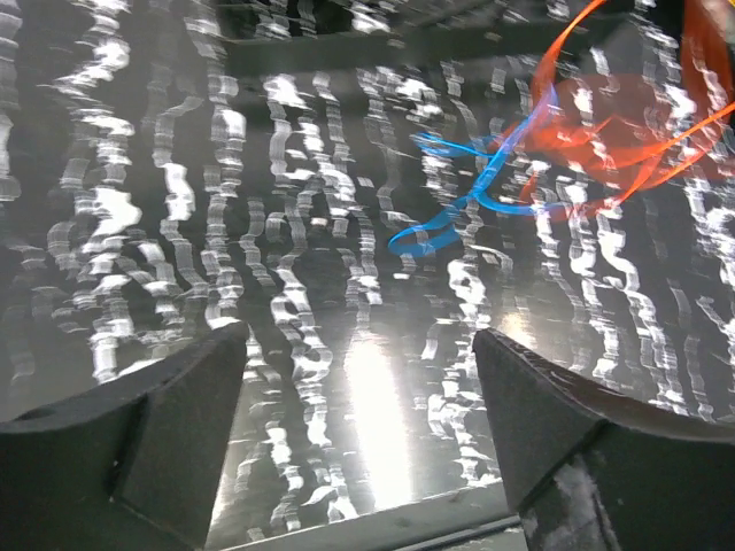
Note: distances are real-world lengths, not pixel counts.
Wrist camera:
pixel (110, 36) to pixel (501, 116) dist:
0.381 m
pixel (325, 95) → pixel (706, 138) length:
0.435 m
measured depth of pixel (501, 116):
0.462 m
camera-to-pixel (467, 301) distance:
0.421 m
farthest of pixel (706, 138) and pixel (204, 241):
pixel (706, 138)
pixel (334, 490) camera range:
0.371 m
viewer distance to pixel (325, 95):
0.431 m
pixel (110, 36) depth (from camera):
0.404 m
